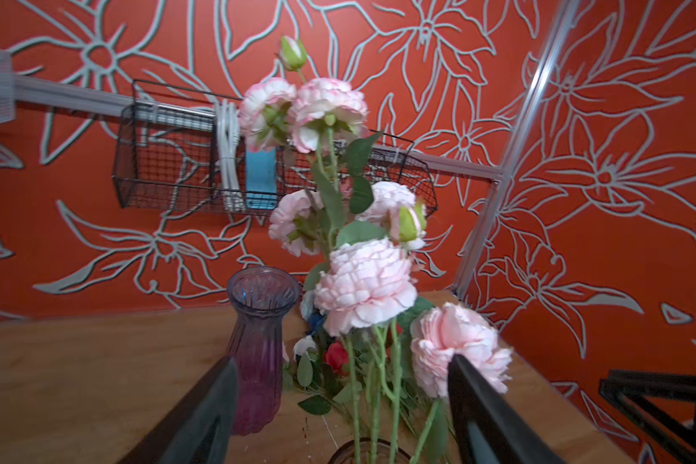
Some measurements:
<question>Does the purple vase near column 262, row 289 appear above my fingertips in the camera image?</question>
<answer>Yep.</answer>
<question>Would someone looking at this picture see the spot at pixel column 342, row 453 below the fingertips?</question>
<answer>Yep.</answer>
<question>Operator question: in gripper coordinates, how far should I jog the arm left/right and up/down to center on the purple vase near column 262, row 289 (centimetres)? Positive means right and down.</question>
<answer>-11.2, 20.2</answer>
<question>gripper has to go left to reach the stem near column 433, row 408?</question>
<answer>Nope.</answer>
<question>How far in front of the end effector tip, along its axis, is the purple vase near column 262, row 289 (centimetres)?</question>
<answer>26.5</answer>
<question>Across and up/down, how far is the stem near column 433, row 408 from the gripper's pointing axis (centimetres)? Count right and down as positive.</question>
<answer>8.1, 16.3</answer>
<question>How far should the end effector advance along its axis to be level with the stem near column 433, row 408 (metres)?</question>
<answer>0.083</answer>
